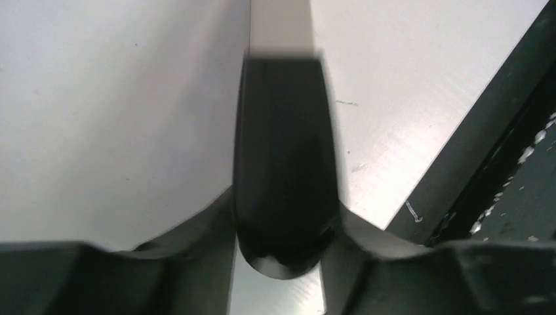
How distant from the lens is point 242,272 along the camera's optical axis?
15.9 cm

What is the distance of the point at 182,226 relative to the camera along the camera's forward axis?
9.3 cm

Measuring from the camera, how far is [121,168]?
159 mm

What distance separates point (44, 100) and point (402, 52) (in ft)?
0.687

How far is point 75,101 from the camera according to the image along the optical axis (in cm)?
16.0

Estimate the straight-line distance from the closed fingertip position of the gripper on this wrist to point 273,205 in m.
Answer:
0.057

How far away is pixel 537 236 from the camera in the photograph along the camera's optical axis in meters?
0.161

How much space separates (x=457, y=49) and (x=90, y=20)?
8.53 inches

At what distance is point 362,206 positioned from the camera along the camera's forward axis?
0.162 metres

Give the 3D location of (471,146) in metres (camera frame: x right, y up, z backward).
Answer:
(0.115, 0.008, -0.168)

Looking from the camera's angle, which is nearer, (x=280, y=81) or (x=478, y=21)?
(x=280, y=81)

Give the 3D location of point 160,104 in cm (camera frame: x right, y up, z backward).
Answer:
(-6.9, 3.2, -16.1)

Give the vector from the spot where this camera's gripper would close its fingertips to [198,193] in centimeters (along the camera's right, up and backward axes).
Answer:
(-4.4, -0.2, -1.1)

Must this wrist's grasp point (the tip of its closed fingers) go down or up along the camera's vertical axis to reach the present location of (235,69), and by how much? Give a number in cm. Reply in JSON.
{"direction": "up", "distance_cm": 6.9}

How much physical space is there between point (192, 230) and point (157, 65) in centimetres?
11.6

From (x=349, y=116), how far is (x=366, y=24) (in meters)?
0.056

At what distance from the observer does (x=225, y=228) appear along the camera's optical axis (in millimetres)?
111

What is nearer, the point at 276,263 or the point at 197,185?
the point at 276,263

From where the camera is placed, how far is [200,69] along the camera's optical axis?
0.534ft

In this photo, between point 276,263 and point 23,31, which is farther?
point 23,31

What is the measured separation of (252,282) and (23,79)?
174 mm

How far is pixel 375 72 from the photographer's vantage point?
16.6cm

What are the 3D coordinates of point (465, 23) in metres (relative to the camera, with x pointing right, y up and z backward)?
(0.112, 0.082, -0.168)

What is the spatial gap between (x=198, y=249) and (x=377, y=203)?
0.385ft

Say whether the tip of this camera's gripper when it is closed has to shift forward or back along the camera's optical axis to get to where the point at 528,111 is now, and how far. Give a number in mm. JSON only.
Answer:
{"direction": "forward", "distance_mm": 23}
